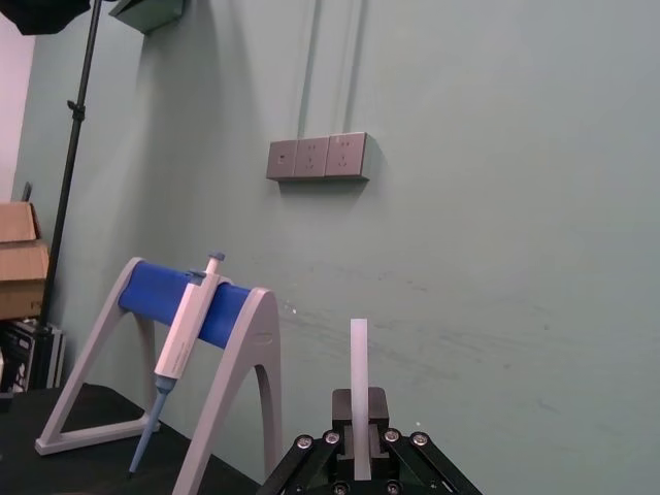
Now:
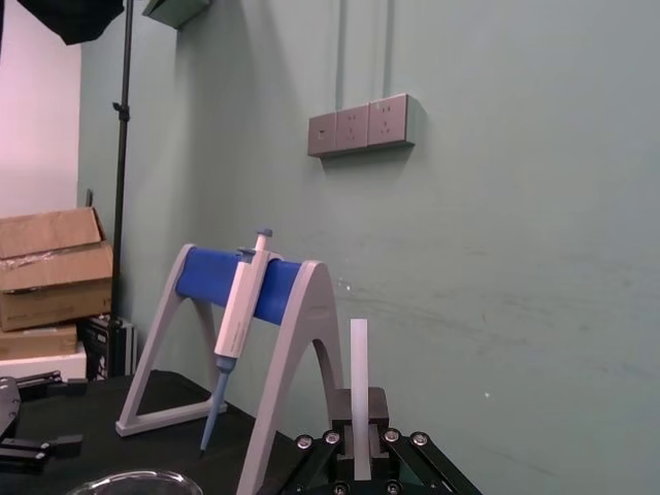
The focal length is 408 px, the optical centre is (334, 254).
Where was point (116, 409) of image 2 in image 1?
[38, 426]
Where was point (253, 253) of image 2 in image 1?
[203, 275]
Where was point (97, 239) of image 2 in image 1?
[31, 237]
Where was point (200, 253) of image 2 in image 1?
[148, 268]
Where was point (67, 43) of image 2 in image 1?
[23, 33]
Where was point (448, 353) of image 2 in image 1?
[384, 381]
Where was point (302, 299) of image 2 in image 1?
[248, 325]
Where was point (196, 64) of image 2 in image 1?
[161, 72]
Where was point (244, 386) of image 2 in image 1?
[180, 406]
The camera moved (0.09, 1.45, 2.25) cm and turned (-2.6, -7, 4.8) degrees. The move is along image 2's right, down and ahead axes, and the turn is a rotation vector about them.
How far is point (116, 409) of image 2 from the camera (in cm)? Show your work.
Same point in image 1: (38, 426)
Lens distortion: small
With the camera's turn undone = (38, 426) rotated by (2.6, 7, -4.8) degrees = (125, 413)
Disparity in x = 125 - 116 = 9 px, too small to triangulate
Estimated depth: about 64.5 cm
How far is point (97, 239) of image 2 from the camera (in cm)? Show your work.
Same point in image 1: (31, 237)
Lens distortion: small
With the camera's turn undone = (31, 237) rotated by (2.6, 7, -4.8) degrees = (101, 242)
Disparity in x = 101 - 97 = 4 px, too small to triangulate
Estimated depth: about 171.3 cm
